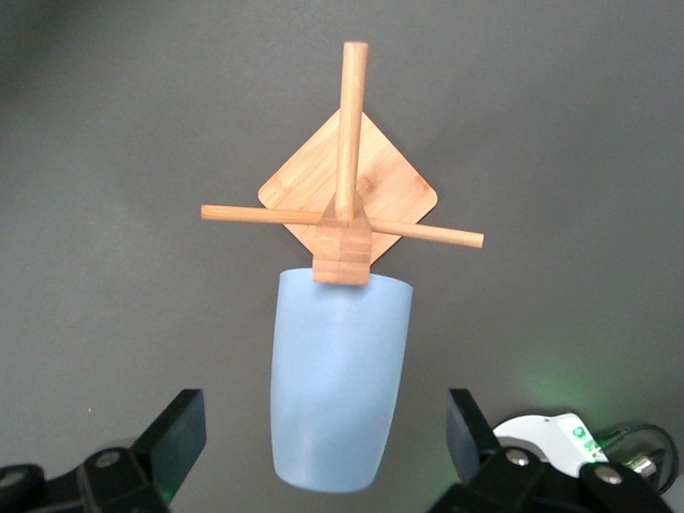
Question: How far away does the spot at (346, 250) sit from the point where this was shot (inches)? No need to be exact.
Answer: About 7 inches.

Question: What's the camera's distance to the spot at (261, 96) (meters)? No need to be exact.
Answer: Around 0.48 meters.

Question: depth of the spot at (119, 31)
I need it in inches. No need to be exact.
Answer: It's roughly 18 inches from the lens.

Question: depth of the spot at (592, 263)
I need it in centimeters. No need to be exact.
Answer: 53 centimeters or so.

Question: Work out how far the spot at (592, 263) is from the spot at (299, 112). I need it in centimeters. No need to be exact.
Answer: I'd say 42 centimeters.

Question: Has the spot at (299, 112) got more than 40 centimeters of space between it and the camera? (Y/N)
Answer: Y

